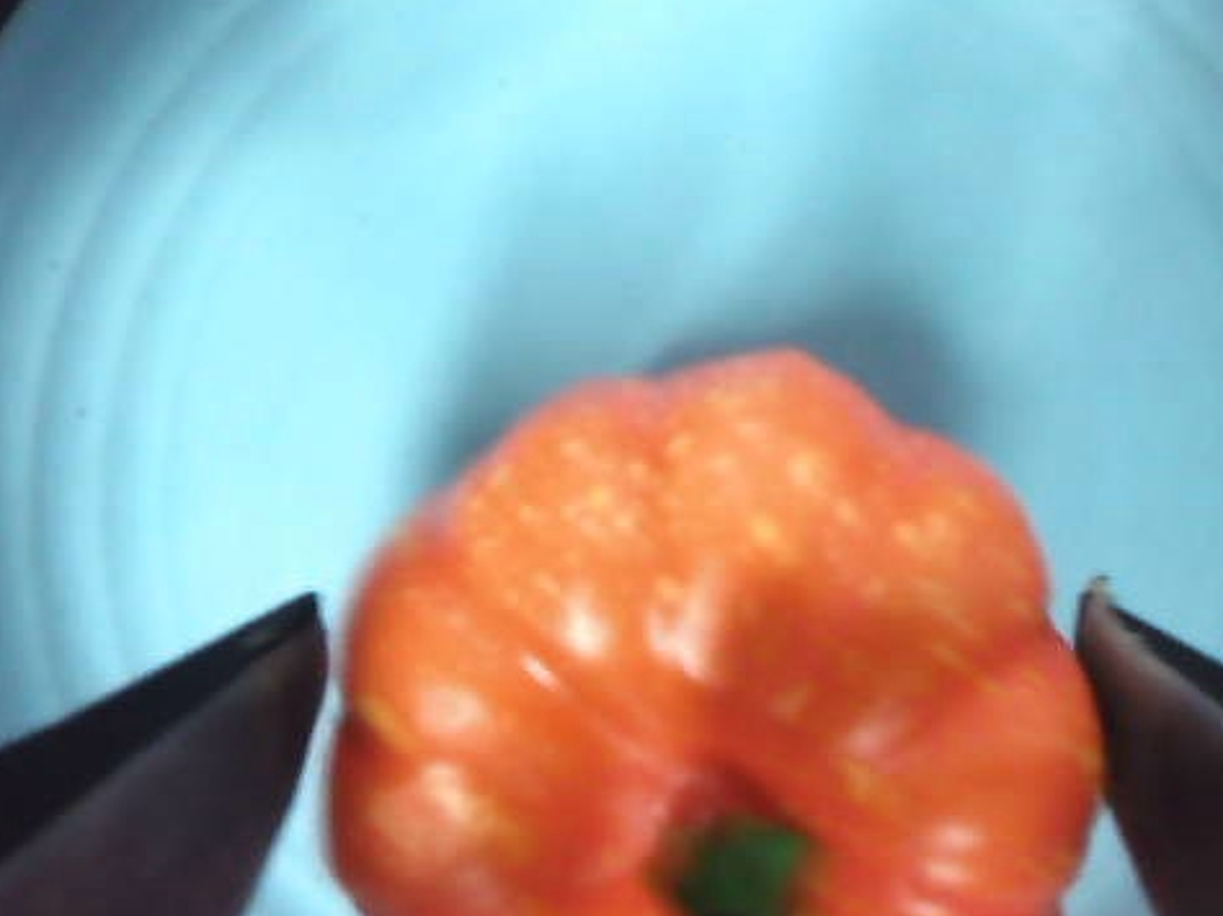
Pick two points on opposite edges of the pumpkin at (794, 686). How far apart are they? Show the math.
Physical size ≈ 7.1 cm
Edge pixels: (347, 686), (1087, 686)
Size in the image = 1087 - 347 = 740 px
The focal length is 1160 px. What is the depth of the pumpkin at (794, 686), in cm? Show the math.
Depth = focal length · physical size / size in the image = 1160 · 7.1 / 740 = 11.1 cm
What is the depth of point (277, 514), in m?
0.159
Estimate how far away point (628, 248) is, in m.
0.163
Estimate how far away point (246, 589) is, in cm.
15.8
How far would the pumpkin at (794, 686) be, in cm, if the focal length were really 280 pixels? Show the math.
Depth = focal length · physical size / size in the image = 280 · 7.1 / 740 = 2.7 cm
